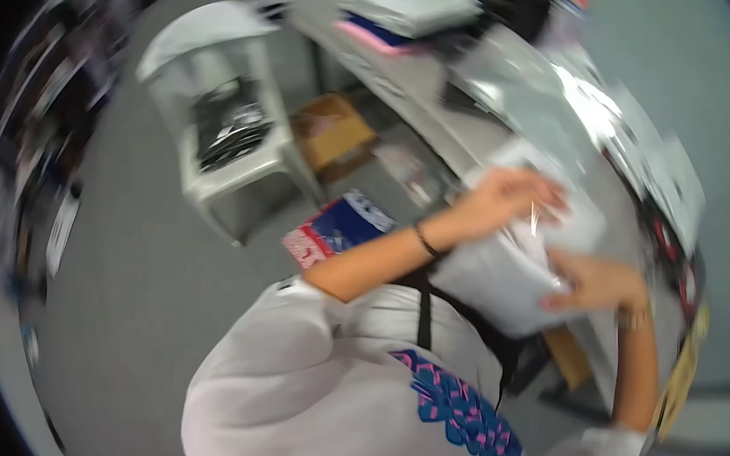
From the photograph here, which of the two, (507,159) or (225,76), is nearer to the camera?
(507,159)

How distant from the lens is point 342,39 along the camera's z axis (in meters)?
0.57

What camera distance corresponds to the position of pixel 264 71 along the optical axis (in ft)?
2.55

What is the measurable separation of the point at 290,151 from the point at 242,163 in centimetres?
14.9

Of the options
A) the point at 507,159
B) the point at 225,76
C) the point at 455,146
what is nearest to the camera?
the point at 507,159

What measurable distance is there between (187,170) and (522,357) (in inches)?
51.08

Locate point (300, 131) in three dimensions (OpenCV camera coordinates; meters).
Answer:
(-0.264, -0.386, 1.024)

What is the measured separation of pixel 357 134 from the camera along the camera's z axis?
3.389 ft

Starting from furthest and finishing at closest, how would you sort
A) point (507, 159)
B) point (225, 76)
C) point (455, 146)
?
point (225, 76)
point (455, 146)
point (507, 159)

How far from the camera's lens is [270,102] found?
30.46 inches

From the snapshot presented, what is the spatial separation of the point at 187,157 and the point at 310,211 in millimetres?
564

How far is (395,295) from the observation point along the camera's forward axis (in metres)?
0.47

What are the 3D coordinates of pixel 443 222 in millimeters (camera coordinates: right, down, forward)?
(80, -6, 267)

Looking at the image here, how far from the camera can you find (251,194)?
1.05 meters

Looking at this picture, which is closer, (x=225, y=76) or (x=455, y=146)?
(x=455, y=146)

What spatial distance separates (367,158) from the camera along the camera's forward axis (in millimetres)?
1111

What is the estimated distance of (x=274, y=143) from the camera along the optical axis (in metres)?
0.72

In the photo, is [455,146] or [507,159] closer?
[507,159]

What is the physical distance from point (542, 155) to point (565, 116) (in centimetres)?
14.4

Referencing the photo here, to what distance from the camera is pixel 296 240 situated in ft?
3.38

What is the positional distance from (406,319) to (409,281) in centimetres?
7.6

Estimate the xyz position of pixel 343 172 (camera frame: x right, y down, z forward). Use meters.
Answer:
(-0.091, -0.228, 1.095)

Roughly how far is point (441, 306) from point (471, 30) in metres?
0.58
